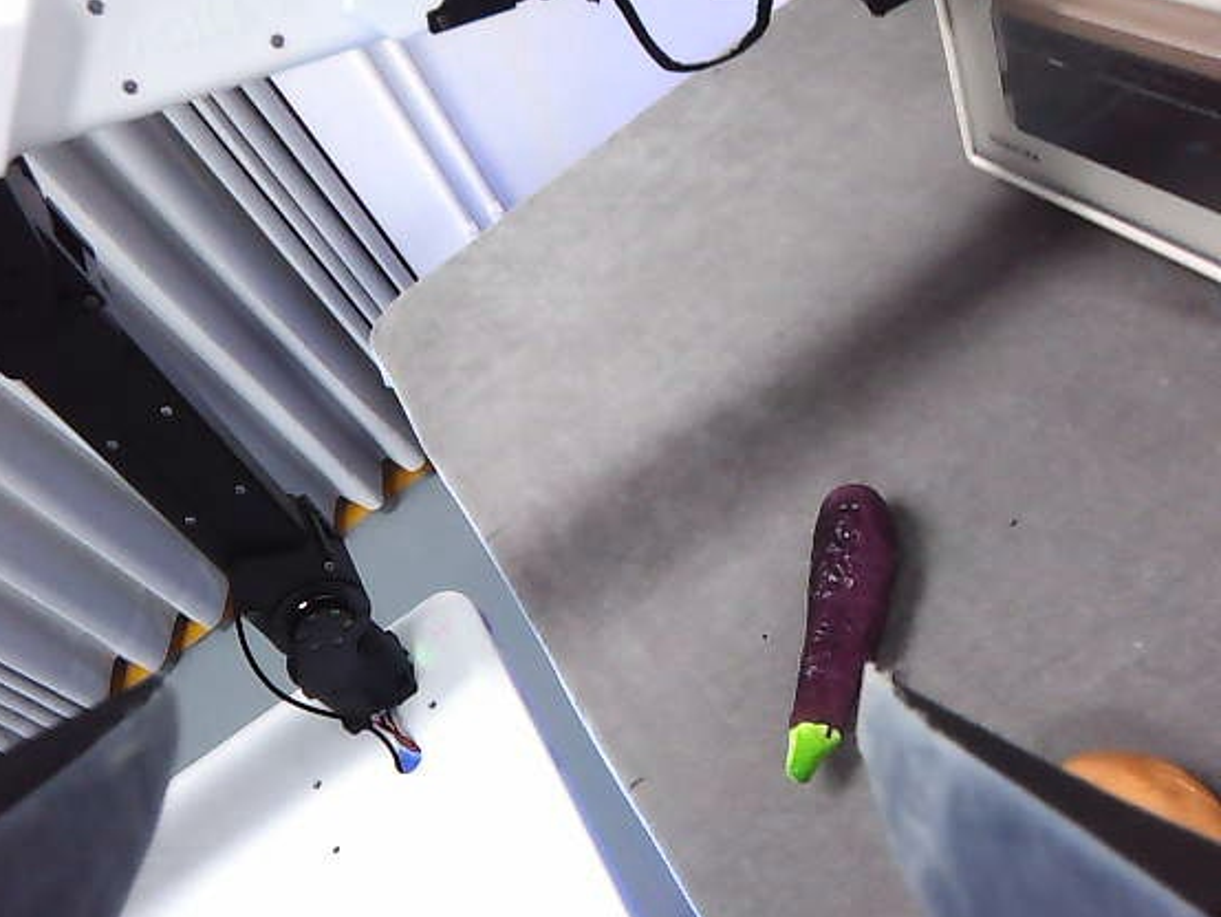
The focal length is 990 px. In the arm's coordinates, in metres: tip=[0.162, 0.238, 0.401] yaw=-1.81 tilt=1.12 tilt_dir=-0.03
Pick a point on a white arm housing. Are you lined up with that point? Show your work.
White arm housing: pixel (142, 38)
Spot straight below the gripper: below the picture
Offset right in the picture ≈ -0.150 m
Offset up in the picture ≈ 0.293 m
Picture right, in the arm's axes = (cos(yaw), sin(yaw)) = (cos(-1.81), sin(-1.81)) = (-0.237, -0.972)
Picture up, in the arm's axes = (-sin(yaw), cos(yaw)) = (0.972, -0.237)
Move = offset right × picture right + offset up × picture up = -0.150 × (-0.237, -0.972) + 0.293 × (0.972, -0.237) = (0.320, 0.076) m
Goal = tip + move = (0.162, 0.238) + (0.320, 0.076) = (0.482, 0.314) m
Length of the move = √(0.320² + 0.076²) = 0.329 m
Lined up (within 0.02 m)? 0.329 ≥ 0.02, so no
